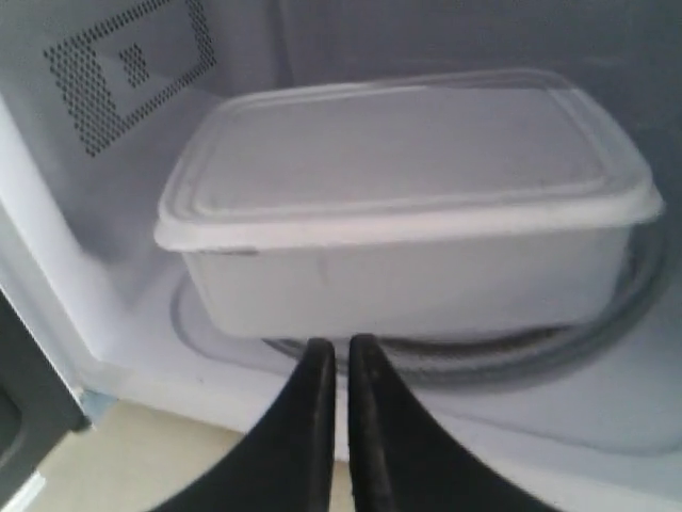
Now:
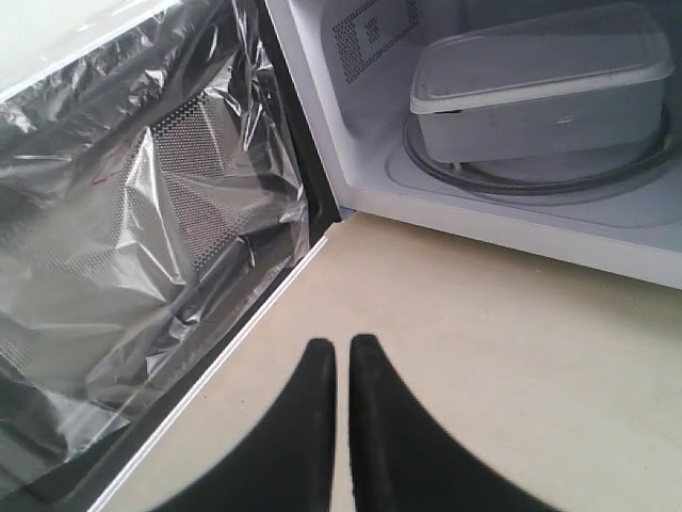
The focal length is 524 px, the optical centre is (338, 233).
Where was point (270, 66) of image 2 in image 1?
out of view
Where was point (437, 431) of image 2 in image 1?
on the gripper
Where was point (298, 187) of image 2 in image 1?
out of view
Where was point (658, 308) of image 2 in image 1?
out of view
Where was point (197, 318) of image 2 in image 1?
out of view
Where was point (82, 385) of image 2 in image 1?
out of view
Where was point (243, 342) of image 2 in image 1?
out of view
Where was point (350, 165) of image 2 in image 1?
[94, 319]
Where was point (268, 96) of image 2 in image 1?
out of view
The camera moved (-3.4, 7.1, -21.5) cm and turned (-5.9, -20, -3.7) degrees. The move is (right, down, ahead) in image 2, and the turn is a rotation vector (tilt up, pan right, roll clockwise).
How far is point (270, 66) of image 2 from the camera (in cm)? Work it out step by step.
Same point in image 1: out of view, so can't triangulate
Estimated depth: about 40.0 cm
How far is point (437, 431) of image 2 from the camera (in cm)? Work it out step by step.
Same point in image 1: it moves with the camera, so can't triangulate
Estimated depth: about 7.9 cm
